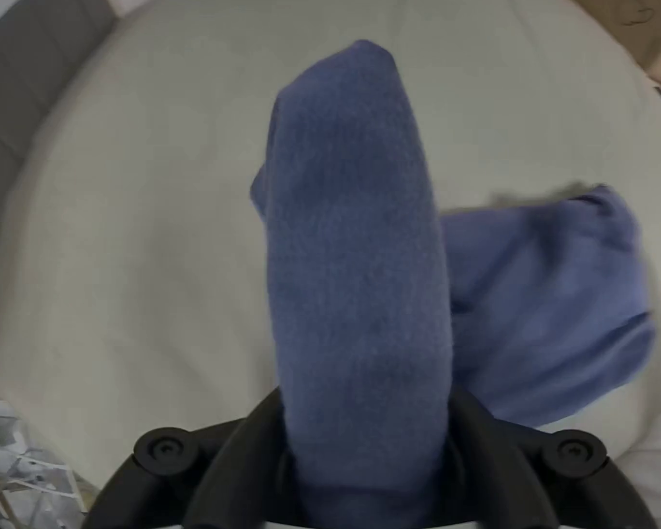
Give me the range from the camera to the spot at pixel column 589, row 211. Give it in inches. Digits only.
6.0
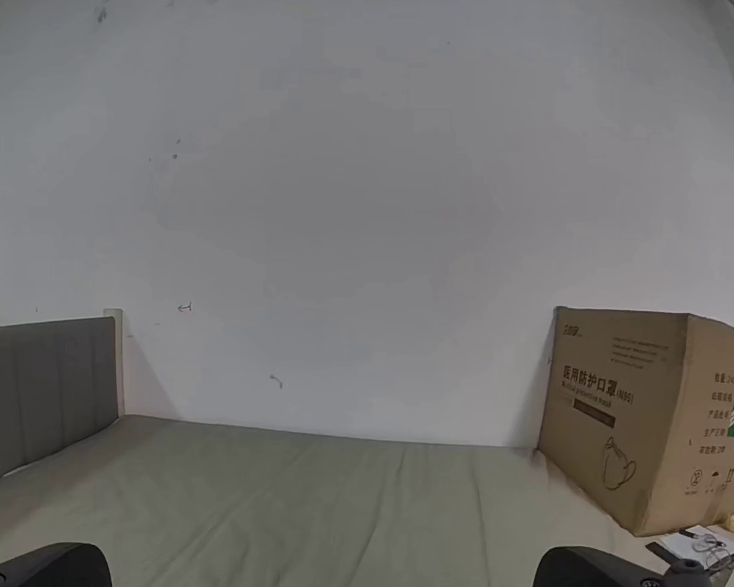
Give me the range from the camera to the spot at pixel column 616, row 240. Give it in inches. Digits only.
48.5
